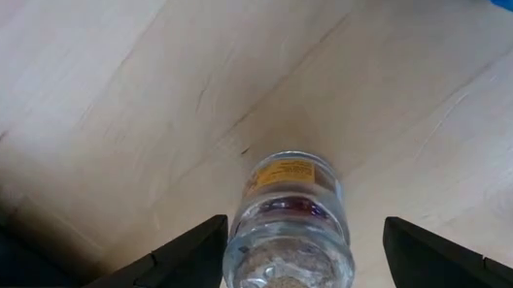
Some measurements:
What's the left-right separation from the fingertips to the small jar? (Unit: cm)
Left: 0.6 centimeters

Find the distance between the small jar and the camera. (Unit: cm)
Approx. 8.4 centimeters

